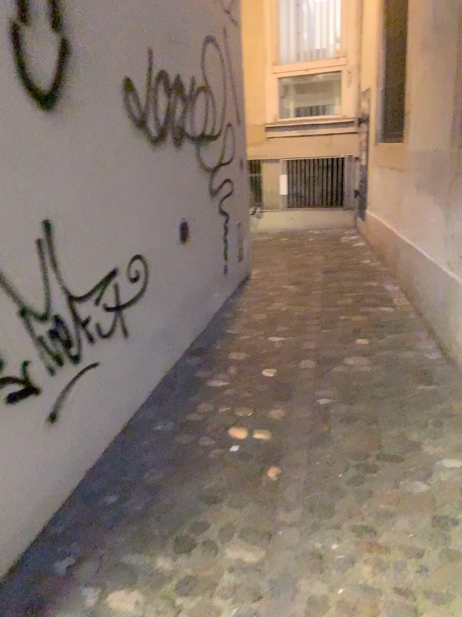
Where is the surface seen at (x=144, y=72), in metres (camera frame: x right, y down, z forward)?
(-0.38, -1.03, 2.30)

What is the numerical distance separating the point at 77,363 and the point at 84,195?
626 millimetres

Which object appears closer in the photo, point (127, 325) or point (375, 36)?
point (127, 325)

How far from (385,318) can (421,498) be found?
1.58 m

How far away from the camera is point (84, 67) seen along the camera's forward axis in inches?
73.5

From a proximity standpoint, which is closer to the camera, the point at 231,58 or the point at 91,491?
the point at 91,491

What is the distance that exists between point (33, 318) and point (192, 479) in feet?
2.73

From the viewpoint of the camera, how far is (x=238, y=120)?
3.78 metres

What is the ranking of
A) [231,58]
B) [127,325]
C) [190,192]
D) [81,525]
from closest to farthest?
[81,525], [127,325], [190,192], [231,58]

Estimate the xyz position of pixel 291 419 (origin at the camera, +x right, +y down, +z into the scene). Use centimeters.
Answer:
(27, 52, 228)

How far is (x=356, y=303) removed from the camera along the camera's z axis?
11.4ft

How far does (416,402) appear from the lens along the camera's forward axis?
233 centimetres

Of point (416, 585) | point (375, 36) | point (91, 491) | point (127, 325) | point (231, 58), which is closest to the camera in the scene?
point (416, 585)

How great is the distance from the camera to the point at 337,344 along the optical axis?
293 cm

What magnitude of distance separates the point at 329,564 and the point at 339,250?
3592 millimetres

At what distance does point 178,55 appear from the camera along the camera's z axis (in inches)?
104

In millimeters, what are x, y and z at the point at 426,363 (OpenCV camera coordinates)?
(1012, 321, 2643)

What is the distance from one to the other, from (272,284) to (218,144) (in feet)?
3.77

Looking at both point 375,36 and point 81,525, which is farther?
point 375,36

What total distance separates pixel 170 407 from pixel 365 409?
2.93 ft

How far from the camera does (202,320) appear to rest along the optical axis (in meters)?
3.20

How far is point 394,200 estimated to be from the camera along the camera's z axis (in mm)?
3938

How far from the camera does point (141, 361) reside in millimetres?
2406
